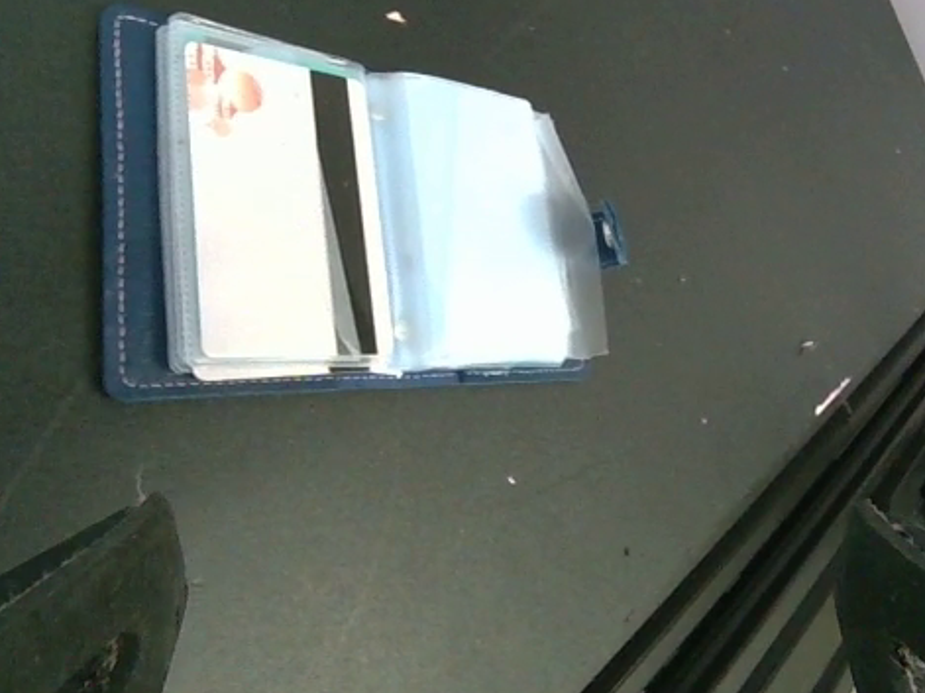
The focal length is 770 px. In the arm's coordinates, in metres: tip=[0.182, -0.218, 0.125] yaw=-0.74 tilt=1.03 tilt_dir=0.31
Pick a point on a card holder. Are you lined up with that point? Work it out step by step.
Card holder: at (140, 375)
Going straight down, the gripper lands at: (191, 570)
Offset right in the picture ~ -0.021 m
Offset up in the picture ~ 0.043 m
Picture right, in the arm's axes = (cos(yaw), sin(yaw)) = (cos(-0.74), sin(-0.74)) = (0.738, -0.674)
Picture up, in the arm's axes = (-sin(yaw), cos(yaw)) = (0.674, 0.738)
Move = offset right * picture right + offset up * picture up = -0.021 * (0.738, -0.674) + 0.043 * (0.674, 0.738) = (0.013, 0.046) m
Target = tip + move = (0.182, -0.218) + (0.013, 0.046) = (0.195, -0.172) m
Length of the move = sqrt(0.013**2 + 0.046**2) = 0.048 m
Lined up (within 0.02 m)? 0.048 >= 0.02, so no
